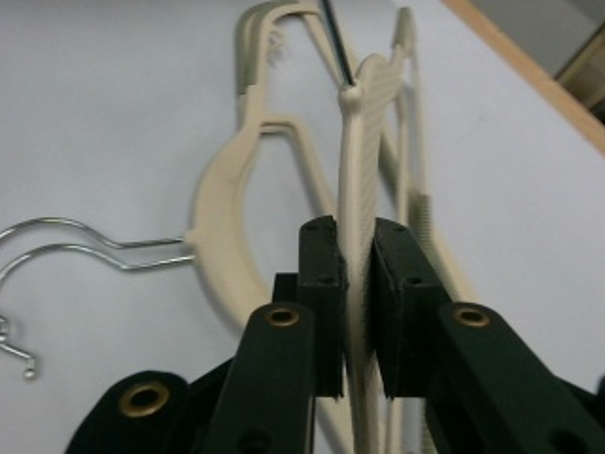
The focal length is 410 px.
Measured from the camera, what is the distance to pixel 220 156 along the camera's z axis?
21.3 centimetres

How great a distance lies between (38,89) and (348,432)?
22.1 cm

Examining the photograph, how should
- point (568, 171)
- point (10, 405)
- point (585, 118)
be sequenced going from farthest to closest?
1. point (585, 118)
2. point (568, 171)
3. point (10, 405)

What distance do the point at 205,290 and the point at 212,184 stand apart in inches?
2.13

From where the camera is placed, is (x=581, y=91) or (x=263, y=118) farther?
(x=581, y=91)

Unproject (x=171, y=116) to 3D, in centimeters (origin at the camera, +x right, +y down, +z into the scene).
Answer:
(-7.2, -6.1, 22.8)

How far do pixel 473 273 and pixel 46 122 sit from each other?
23.4cm

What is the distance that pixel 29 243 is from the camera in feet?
0.555

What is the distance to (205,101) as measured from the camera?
242 millimetres

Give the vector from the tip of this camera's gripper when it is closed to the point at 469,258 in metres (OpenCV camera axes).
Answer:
(0.082, 0.011, 0.117)

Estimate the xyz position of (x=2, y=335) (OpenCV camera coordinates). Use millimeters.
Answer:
(-106, 38, 148)

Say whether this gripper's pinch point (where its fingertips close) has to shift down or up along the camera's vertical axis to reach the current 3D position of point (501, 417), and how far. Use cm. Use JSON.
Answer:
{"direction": "down", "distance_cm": 1.6}

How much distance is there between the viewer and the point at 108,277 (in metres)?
0.170

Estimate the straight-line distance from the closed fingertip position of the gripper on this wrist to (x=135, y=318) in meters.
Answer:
0.098

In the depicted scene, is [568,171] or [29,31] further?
[568,171]

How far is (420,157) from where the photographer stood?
26.6cm

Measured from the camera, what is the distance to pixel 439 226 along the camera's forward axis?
0.777ft

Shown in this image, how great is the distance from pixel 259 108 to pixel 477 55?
24.3 centimetres

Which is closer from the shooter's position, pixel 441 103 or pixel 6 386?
pixel 6 386

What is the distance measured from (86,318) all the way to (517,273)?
0.219 metres

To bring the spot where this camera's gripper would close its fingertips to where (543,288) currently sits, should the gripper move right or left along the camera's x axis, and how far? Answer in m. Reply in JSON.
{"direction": "right", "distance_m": 0.126}

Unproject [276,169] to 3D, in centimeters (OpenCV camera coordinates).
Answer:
(-1.4, -3.2, 22.7)

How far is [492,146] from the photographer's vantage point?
296 millimetres

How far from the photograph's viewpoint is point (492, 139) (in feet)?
0.990

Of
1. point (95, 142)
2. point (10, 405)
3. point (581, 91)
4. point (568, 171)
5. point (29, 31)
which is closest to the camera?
point (10, 405)

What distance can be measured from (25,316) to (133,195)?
6.7cm

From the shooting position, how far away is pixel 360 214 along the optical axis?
92 mm
